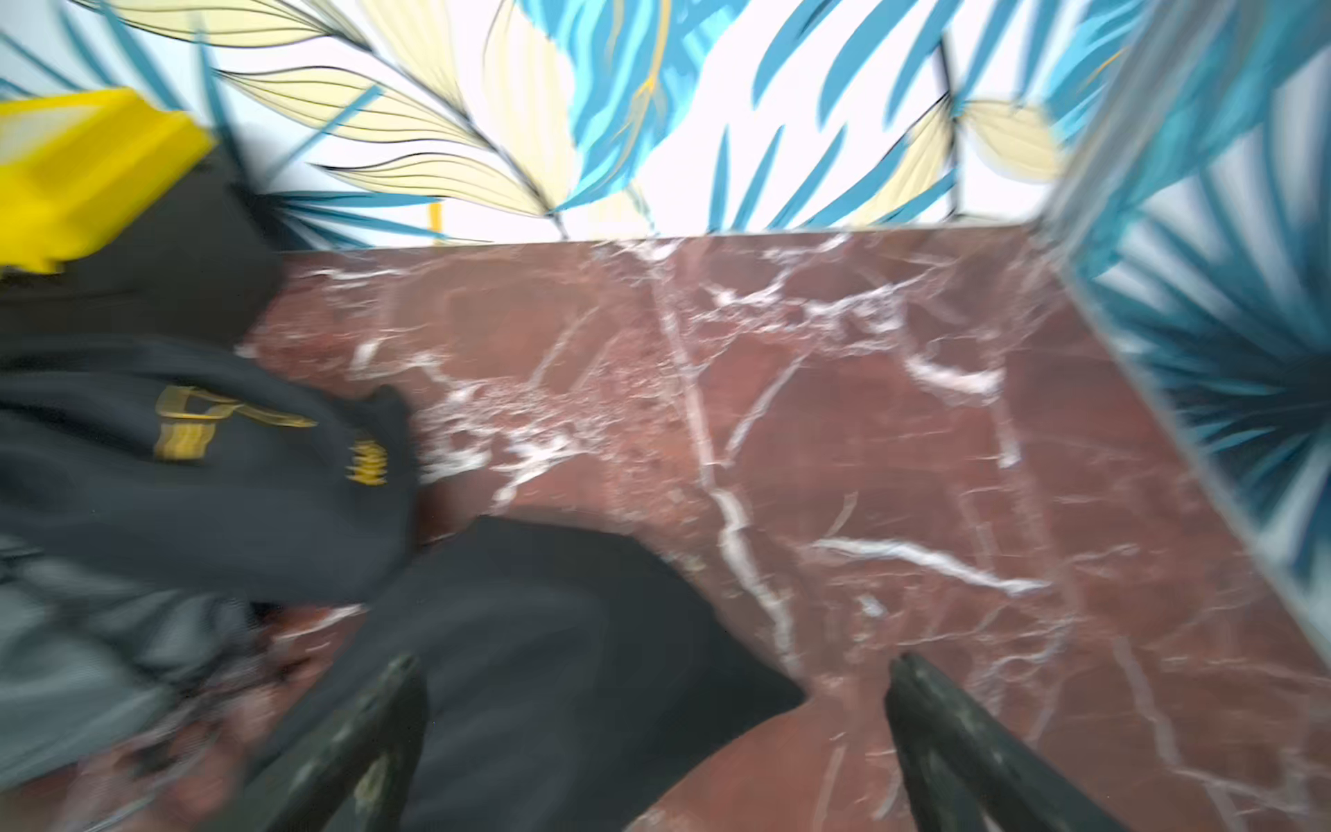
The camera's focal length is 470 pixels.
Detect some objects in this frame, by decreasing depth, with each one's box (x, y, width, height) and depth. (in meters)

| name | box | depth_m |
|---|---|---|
| black fabric bag | [0, 336, 417, 268] | 0.225 |
| black cloth | [256, 517, 547, 315] | 0.204 |

